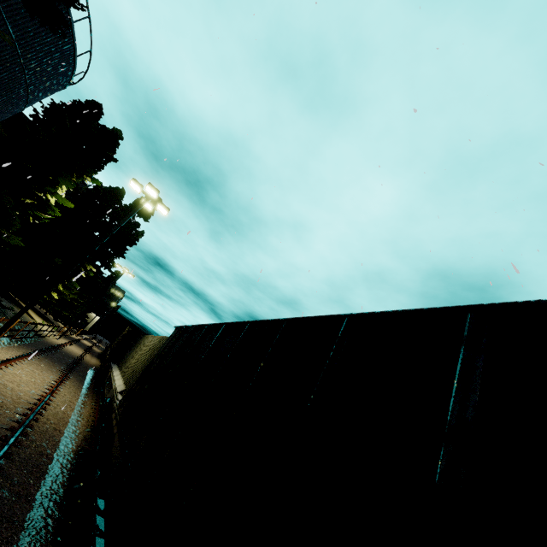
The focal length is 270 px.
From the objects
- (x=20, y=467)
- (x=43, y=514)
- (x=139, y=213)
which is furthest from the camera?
(x=139, y=213)

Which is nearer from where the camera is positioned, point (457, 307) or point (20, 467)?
point (457, 307)

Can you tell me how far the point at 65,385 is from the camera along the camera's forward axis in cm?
1352

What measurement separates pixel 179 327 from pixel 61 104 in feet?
86.1

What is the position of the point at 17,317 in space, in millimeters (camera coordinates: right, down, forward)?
(-10778, 1853, 11516)

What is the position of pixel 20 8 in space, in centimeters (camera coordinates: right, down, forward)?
(-1071, -1118, 1156)

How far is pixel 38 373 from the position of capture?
12828mm

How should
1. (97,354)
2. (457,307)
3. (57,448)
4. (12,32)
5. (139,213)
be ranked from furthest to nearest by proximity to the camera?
(97,354) > (139,213) > (12,32) > (57,448) > (457,307)

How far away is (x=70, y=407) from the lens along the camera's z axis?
37.3 feet

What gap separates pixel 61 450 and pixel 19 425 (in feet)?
4.22

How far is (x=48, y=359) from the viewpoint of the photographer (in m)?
16.9

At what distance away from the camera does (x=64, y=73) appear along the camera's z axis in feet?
51.6

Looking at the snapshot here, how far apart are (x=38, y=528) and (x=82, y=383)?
580 inches

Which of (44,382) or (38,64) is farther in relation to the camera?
(38,64)

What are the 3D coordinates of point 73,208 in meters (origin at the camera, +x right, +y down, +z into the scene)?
(-14.55, -4.69, 19.86)

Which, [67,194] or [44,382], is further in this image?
[67,194]

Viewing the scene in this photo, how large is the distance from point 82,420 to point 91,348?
1565 inches

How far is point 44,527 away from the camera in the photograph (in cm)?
470

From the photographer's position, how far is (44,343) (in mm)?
22062

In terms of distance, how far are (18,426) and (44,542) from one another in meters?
3.88

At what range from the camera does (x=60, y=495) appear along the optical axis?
571 cm

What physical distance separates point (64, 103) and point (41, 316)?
24.5 m

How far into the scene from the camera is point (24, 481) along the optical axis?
214 inches
